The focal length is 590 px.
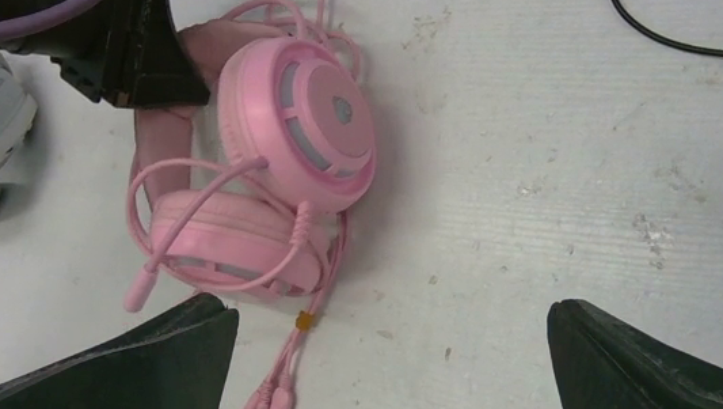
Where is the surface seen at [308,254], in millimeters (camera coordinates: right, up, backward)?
(-28, -28, -323)

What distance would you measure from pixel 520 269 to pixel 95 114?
0.413 metres

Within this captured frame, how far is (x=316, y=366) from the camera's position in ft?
1.234

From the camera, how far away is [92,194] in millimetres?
529

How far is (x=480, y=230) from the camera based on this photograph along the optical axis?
0.335 m

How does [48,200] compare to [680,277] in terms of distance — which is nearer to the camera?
[680,277]

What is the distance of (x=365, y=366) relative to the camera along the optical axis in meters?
0.358

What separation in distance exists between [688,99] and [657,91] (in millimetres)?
16

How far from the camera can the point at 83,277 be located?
0.516 meters

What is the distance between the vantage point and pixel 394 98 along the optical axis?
0.382 metres

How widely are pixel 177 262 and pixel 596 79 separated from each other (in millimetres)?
245

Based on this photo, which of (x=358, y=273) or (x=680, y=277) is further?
(x=358, y=273)

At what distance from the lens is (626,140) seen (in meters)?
0.302

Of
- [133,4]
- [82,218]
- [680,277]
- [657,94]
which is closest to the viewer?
[680,277]

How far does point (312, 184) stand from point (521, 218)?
0.384 feet

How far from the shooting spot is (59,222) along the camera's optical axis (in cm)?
54.8

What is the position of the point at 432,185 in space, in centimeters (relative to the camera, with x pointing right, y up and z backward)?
(4.3, 1.1, -35.7)

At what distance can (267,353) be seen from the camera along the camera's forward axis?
0.399m

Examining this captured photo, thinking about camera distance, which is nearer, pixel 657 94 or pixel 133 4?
pixel 657 94

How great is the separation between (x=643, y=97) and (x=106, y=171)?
1.411 ft

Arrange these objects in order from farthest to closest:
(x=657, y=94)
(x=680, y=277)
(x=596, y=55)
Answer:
(x=596, y=55) → (x=657, y=94) → (x=680, y=277)

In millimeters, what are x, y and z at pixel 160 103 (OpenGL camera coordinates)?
(-130, 65, -397)

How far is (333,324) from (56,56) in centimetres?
23.5
